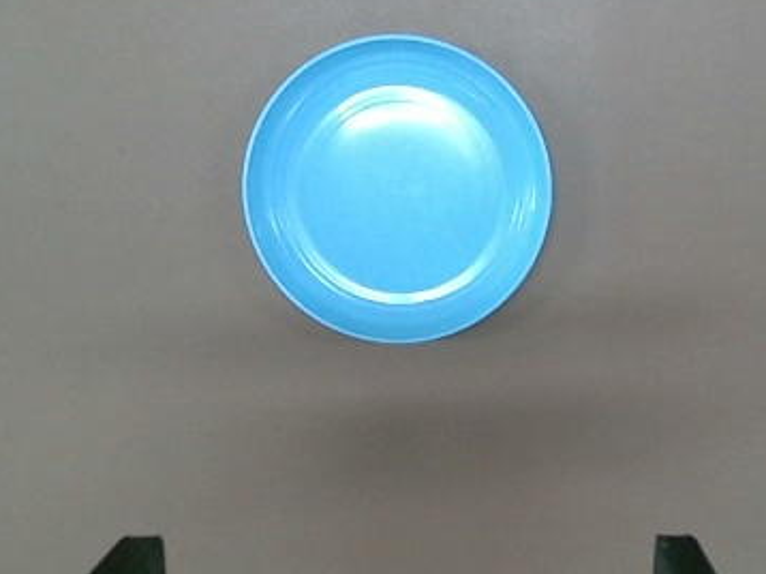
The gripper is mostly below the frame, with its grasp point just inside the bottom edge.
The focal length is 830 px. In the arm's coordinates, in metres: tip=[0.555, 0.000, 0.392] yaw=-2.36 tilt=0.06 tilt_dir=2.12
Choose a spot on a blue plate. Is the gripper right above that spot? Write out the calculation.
Blue plate: pixel (399, 178)
Spot straight below the gripper: (457, 246)
Offset right in the picture ~ -0.038 m
Offset up in the picture ~ 0.045 m
Picture right, in the arm's axes = (cos(yaw), sin(yaw)) = (cos(-2.36), sin(-2.36)) = (-0.710, -0.704)
Picture up, in the arm's axes = (-sin(yaw), cos(yaw)) = (0.704, -0.710)
Move = offset right * picture right + offset up * picture up = -0.038 * (-0.710, -0.704) + 0.045 * (0.704, -0.710) = (0.059, -0.005) m
Target = tip + move = (0.555, 0.000) + (0.059, -0.005) = (0.614, -0.005) m
Distance to move = sqrt(0.059**2 + (-0.005)**2) = 0.059 m
Lined up (within 0.02 m)? 0.059 >= 0.02, so no
